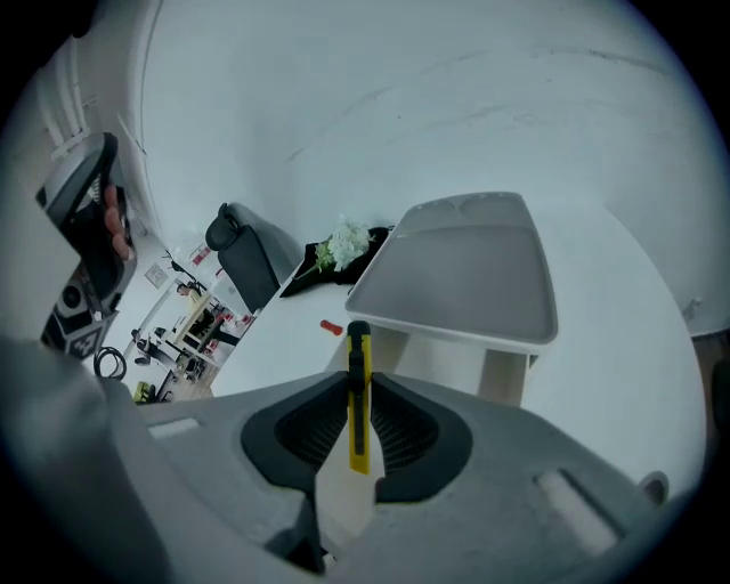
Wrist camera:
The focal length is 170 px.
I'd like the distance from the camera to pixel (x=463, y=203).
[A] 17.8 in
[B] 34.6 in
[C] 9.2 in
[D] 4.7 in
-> [C] 9.2 in
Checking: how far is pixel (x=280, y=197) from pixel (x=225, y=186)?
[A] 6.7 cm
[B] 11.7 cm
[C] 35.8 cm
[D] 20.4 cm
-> [C] 35.8 cm
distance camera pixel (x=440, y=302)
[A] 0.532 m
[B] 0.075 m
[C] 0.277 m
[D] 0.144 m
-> [D] 0.144 m
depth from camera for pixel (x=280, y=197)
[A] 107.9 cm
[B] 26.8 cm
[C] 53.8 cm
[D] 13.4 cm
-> [C] 53.8 cm
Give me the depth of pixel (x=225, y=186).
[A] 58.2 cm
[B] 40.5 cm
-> [A] 58.2 cm
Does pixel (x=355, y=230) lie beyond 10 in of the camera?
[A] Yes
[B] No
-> [A] Yes
